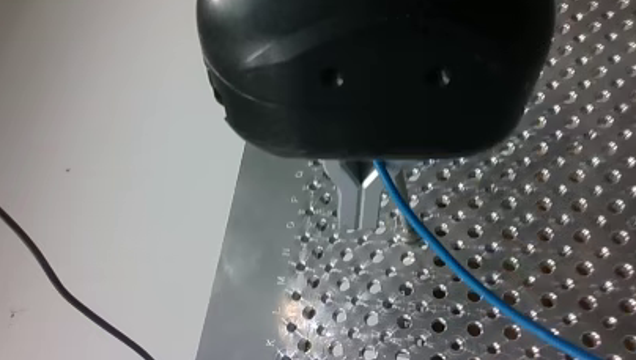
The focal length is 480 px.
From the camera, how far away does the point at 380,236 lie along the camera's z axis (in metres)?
0.31

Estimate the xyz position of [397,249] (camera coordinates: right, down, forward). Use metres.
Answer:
(0.051, 0.044, 0.306)

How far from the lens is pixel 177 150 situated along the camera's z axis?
1297mm

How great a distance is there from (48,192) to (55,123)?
0.24 m

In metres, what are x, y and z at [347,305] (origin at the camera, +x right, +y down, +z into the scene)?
(0.018, 0.079, 0.298)

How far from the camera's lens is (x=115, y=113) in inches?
55.88

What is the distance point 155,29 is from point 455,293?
4.925 ft

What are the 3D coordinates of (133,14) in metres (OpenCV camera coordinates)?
(-0.609, -0.544, 1.596)

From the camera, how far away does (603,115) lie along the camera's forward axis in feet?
1.02

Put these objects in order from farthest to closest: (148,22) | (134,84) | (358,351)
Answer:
(148,22) → (134,84) → (358,351)

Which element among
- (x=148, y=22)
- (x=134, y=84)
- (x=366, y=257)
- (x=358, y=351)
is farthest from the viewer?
(x=148, y=22)

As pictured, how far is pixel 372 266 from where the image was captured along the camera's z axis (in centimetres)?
30.5

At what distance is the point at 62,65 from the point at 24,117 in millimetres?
208

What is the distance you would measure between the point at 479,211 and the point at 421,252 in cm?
4.5

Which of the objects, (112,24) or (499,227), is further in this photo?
(112,24)

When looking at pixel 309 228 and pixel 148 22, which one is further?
pixel 148 22

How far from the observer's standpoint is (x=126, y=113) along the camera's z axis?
1.41 meters

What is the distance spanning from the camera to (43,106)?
1.51m

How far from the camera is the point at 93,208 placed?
1.28 m

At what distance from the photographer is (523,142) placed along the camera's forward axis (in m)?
0.32

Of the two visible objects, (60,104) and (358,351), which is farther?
(60,104)

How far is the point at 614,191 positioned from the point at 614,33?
0.12m

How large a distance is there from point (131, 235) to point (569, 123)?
1112 millimetres
